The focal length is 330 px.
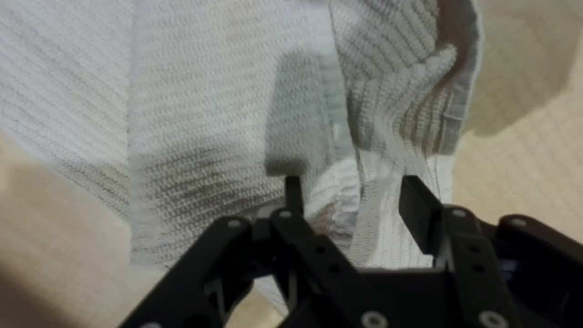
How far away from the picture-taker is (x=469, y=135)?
0.190 m

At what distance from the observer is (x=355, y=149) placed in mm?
171

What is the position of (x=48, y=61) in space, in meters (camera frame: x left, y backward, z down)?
(0.118, -0.161, -0.050)

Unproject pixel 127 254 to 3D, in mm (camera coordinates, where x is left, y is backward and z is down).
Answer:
(106, -212, 57)

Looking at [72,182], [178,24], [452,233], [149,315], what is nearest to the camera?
[149,315]

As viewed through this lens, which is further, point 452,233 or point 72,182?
point 72,182

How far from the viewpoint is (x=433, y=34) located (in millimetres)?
167

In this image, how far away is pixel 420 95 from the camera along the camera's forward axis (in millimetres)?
168

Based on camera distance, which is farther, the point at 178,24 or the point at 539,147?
the point at 539,147

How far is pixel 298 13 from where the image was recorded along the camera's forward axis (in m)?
0.151

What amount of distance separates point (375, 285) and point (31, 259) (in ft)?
0.732

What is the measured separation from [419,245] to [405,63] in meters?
0.088

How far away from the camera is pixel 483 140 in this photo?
19.1 centimetres

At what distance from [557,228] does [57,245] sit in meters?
0.315

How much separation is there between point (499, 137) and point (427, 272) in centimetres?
13.1

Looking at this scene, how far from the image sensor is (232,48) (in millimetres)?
155

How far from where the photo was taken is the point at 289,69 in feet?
0.519

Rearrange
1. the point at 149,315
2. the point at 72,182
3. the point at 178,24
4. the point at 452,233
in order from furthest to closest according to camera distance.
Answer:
the point at 72,182 → the point at 178,24 → the point at 452,233 → the point at 149,315

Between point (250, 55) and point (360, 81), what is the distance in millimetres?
53

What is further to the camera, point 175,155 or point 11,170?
point 11,170

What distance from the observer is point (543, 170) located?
199mm

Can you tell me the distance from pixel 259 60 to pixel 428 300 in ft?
0.398

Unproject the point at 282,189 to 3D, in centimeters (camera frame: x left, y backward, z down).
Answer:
(0.6, -17.3, 1.3)
